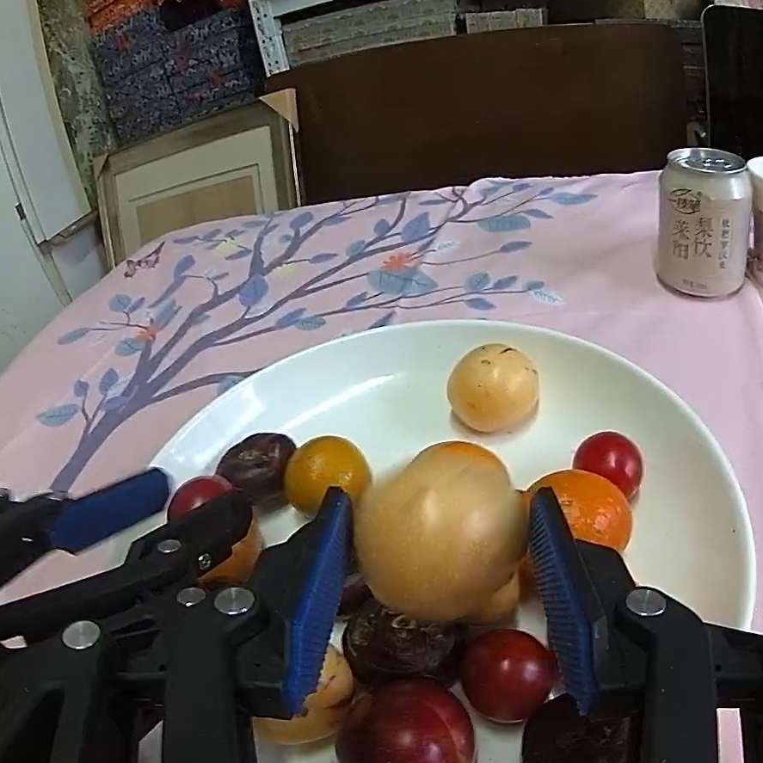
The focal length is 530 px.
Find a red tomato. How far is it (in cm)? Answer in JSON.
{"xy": [609, 454], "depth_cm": 19.9}
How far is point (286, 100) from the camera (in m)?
1.010
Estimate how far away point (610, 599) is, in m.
0.079
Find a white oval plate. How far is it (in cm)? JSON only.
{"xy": [370, 388], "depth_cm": 27.8}
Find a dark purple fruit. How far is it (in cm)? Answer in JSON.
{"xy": [570, 757], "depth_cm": 10.8}
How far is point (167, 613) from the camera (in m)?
0.090
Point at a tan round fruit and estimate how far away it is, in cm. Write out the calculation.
Pixel: (494, 384)
Endpoints: (455, 414), (531, 363)
Span in pixels = sqrt((531 - 455)**2 + (414 - 363)**2) = 92 px
Real span ~ 4.3 cm
Distance = focal length * real span / span in pixels = 530 * 4.3 / 92 = 24.8 cm
